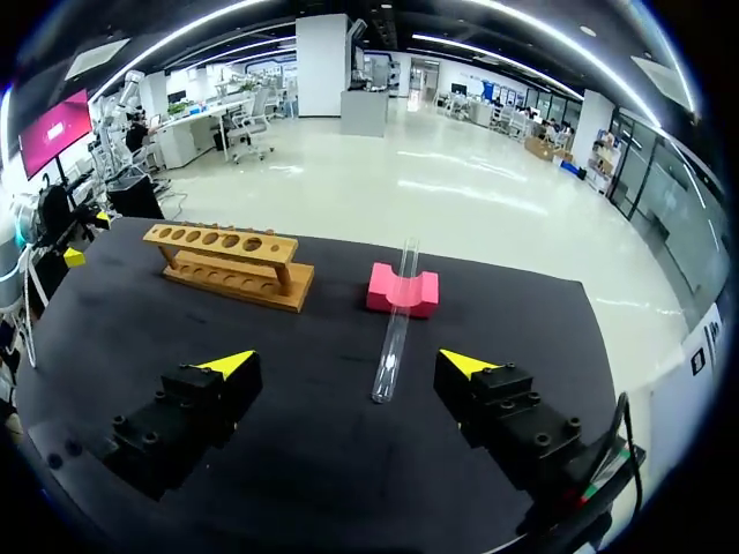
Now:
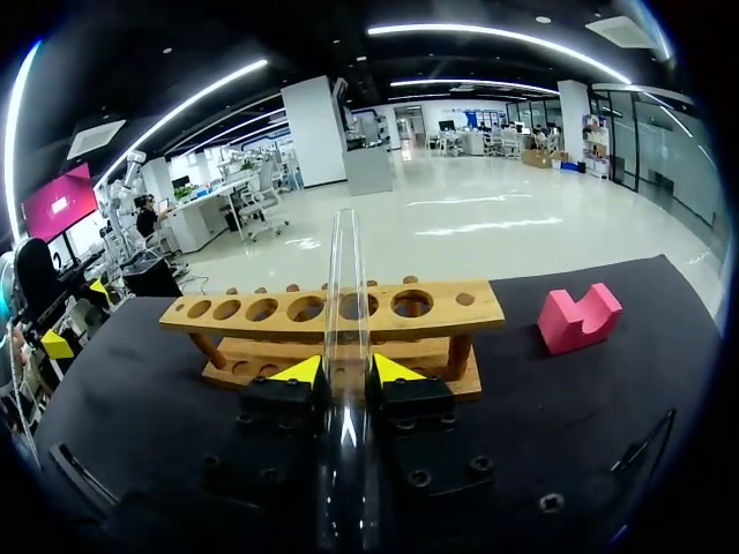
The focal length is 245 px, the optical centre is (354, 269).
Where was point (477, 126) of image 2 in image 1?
[491, 99]
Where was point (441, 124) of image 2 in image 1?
[454, 86]
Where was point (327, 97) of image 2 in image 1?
[341, 35]
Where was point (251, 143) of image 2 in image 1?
[256, 64]
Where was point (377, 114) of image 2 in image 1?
[391, 60]
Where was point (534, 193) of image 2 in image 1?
[523, 178]
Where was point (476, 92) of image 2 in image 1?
[499, 68]
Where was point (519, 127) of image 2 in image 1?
[532, 114]
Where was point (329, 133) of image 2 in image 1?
[335, 69]
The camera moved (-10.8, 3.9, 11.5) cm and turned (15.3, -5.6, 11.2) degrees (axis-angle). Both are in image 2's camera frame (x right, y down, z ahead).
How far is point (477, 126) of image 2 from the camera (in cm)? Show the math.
In image 1: (491, 99)
Lens distortion: too large to triangulate
Estimated depth: about 498.8 cm
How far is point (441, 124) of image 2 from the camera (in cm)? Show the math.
In image 1: (454, 86)
Lens distortion: too large to triangulate
Estimated depth: about 505.3 cm
